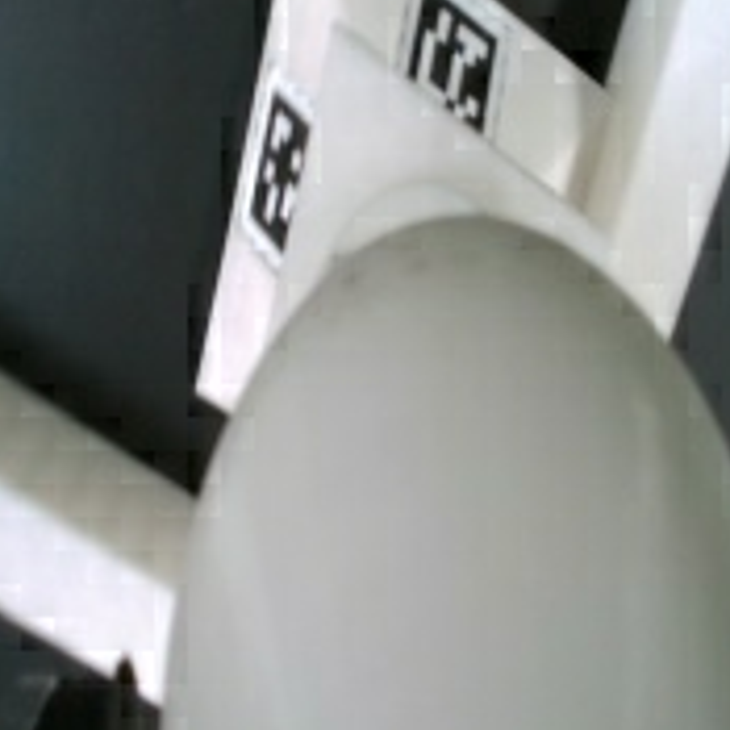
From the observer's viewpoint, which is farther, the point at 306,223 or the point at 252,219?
the point at 252,219

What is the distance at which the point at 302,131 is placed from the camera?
16.1cm

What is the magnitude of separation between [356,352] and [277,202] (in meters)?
0.114

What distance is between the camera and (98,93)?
0.175m

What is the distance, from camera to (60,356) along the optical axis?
18.8 centimetres

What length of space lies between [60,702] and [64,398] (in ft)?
0.407

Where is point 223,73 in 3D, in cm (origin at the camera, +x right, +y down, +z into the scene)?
(-3.7, -4.3, 17.5)

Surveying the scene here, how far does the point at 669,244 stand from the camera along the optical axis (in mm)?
152

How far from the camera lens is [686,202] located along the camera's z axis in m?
0.151

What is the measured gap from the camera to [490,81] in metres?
0.160

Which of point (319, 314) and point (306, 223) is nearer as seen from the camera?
point (319, 314)

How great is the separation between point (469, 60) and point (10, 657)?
0.168 m

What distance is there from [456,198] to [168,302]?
9.8 centimetres

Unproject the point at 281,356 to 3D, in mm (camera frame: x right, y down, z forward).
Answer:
(-8, 0, 61)

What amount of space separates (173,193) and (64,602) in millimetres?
65

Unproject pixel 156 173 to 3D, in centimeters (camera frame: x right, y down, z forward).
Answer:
(-5.6, -2.9, 17.9)

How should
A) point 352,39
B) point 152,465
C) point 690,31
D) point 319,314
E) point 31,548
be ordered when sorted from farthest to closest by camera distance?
point 152,465 > point 31,548 > point 690,31 > point 352,39 > point 319,314

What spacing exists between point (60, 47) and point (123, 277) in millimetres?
36

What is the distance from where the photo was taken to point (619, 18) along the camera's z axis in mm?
173

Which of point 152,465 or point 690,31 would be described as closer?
point 690,31

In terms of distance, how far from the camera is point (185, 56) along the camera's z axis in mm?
174

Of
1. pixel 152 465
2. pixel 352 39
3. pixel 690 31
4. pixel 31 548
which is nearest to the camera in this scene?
pixel 352 39

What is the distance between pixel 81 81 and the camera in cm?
17.5
